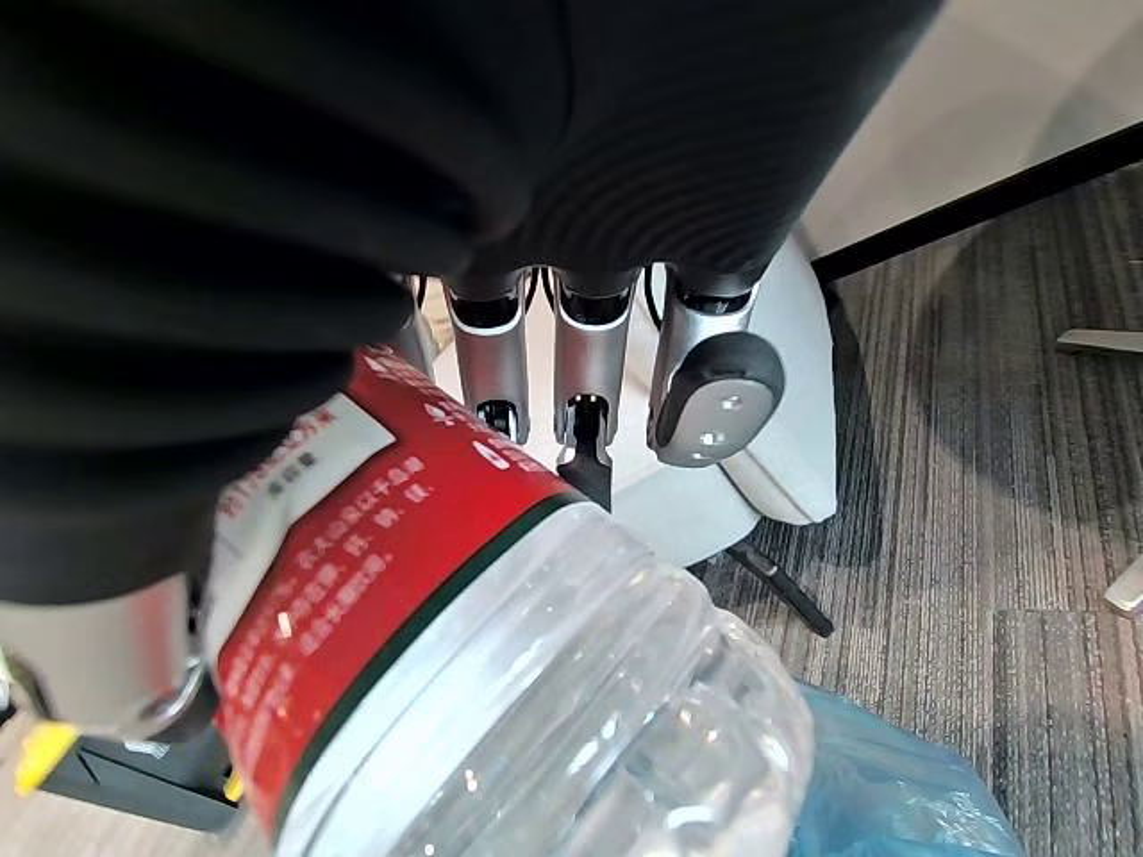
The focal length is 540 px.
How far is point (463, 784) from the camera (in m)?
0.064
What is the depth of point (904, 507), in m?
0.635
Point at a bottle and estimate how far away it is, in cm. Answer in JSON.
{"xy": [461, 668], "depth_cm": 6.5}
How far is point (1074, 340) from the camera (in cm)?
60.0
